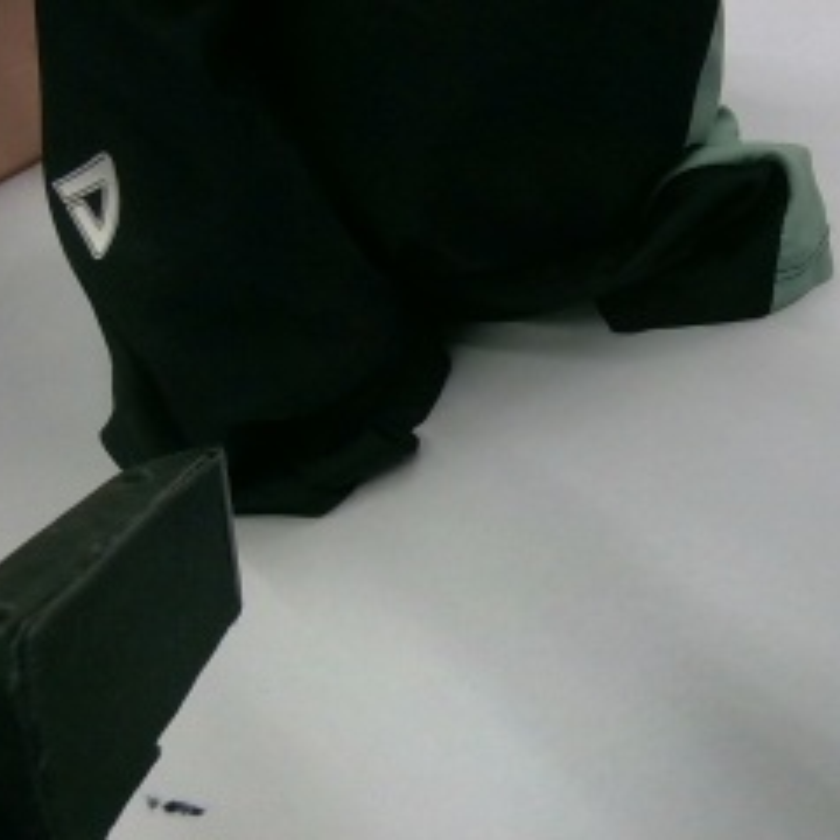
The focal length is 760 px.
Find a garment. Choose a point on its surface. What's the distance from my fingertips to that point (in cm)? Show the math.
Where the fingertips would meet: pixel (580, 463), depth ≈ 11.2 cm
Garment: pixel (306, 225), depth ≈ 16.6 cm
Ahead = object depth - fingertip depth = 16.6 - 11.2 = 5.4 cm
Right of the fingertips ≈ -5.6 cm
Down from the fingertips ≈ -4.9 cm
Distance = sqrt(ahead^2 + right^2 + down^2) = sqrt(5.4^2 + (-5.6)^2 + (-4.9)^2) = 9.2 cm
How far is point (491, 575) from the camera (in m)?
0.177
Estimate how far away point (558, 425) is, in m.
0.202
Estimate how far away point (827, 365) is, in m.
0.198
